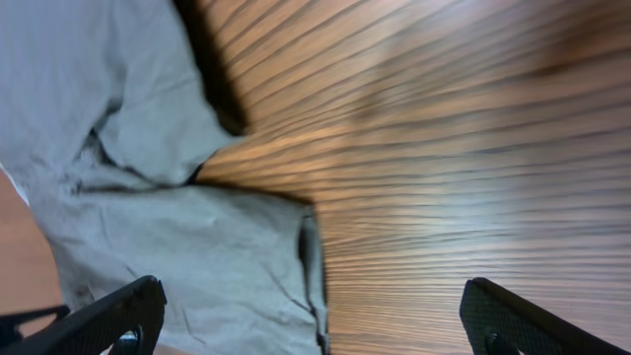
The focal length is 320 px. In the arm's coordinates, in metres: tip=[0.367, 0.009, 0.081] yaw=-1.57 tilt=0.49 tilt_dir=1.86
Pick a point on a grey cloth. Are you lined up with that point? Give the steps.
Grey cloth: at (110, 131)
Spot straight below the gripper: (394, 161)
Gap right in the image ≈ -0.231 m
Gap up in the image ≈ -0.028 m (measured parallel to the ground, though from here the point appears above the landing spot)
Image right, in the arm's axes = (cos(yaw), sin(yaw)) = (cos(-1.57), sin(-1.57)) = (0.001, -1.000)
Image up, in the arm's axes = (-sin(yaw), cos(yaw)) = (1.000, 0.001)
Move = gap right · image right + gap up · image up = -0.231 · (0.001, -1.000) + (-0.028) · (1.000, 0.001) = (-0.028, 0.231) m
New position = tip + move = (0.367, 0.009) + (-0.028, 0.231) = (0.339, 0.240) m
Length of the move = √((-0.028)² + 0.231²) = 0.233 m
Lined up (within 0.02 m)? 0.233 ≥ 0.02, so no
